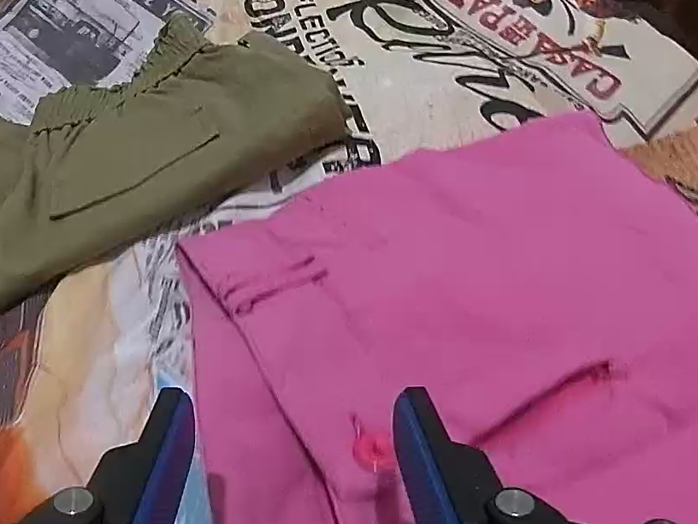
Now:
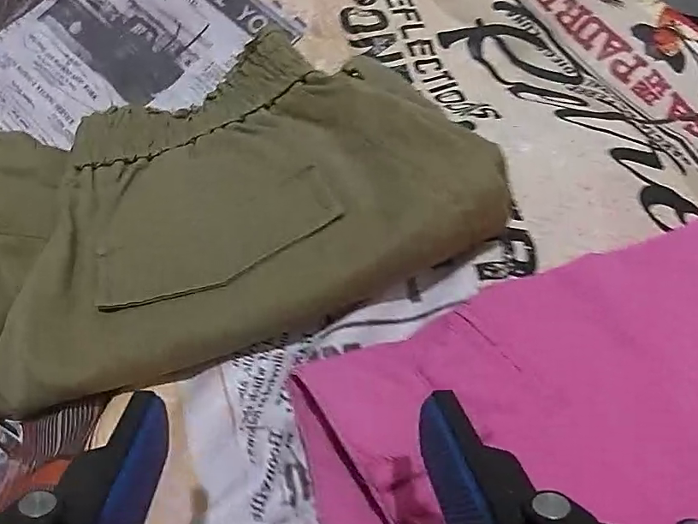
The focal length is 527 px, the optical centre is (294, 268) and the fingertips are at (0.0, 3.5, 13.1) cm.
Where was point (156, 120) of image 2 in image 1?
[95, 94]
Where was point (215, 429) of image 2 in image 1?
[128, 286]
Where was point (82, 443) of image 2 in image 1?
[39, 317]
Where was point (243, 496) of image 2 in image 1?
[143, 325]
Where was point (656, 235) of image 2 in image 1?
[493, 135]
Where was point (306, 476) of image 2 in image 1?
[188, 309]
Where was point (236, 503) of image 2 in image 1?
[138, 331]
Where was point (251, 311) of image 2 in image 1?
[152, 201]
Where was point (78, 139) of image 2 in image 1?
[36, 115]
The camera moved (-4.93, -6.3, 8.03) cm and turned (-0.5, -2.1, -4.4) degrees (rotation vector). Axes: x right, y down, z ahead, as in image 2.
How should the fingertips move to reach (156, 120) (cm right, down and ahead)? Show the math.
In image 1: (95, 94)
Lens distortion: too large to triangulate
Depth by eye ≈ 31.4 cm
Right of the camera ≈ -8.7 cm
Down from the camera ≈ -9.3 cm
Offset = (right, down, depth) - fingertips = (-8.7, -9.3, 31.4) - (0.0, 3.5, 13.1) = (-8.7, -12.8, 18.3) cm
If I closed now, would that point be between the fingertips? no
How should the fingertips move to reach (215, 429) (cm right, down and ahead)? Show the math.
In image 1: (128, 286)
Lens distortion: small
Corrected for the turn = (128, 286) rotated by (0.5, 2.1, 4.4) degrees = (148, 269)
Shift in y = 269 - 429 = -160 px
Pixels from centre = 269 - 268 = 1 px
Depth = (focal length × move down - pixels from centre × move ahead) / shift = (527 × (-6.3) - 1 × 8.03) / (-160) = (-3320.1 - 8.03) / (-160) = -3328.13 / (-160) = 20.8 cm
Right of the camera ≈ -3.3 cm
Down from the camera ≈ 6.6 cm
Offset = (right, down, depth) - fingertips = (-3.3, 6.6, 20.8) - (0.0, 3.5, 13.1) = (-3.3, 3.1, 7.7) cm
If I closed now, would that point be between the fingertips? no
